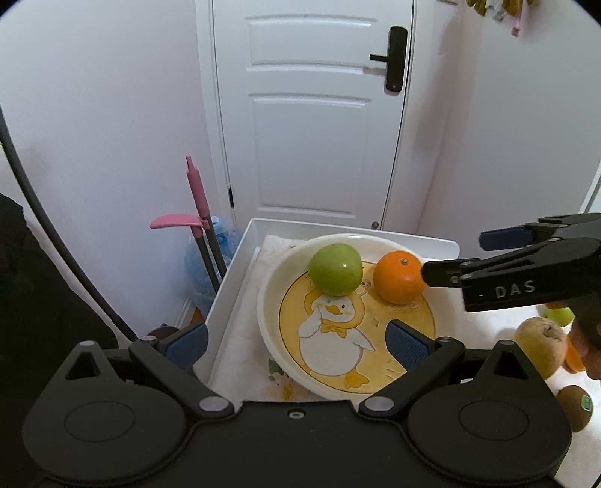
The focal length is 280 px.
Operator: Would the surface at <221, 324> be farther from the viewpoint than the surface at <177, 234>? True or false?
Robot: false
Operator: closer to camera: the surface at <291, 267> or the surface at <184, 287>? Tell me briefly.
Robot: Going with the surface at <291, 267>.
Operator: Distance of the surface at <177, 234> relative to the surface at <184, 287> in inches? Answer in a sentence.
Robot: I'd say 9.1 inches.
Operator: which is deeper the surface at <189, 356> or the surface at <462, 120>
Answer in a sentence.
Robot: I think the surface at <462, 120>.
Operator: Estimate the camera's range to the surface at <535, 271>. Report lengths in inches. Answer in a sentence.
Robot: It's 3.7 inches away.
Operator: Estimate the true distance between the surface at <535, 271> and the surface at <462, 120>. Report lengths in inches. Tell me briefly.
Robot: 38.4 inches
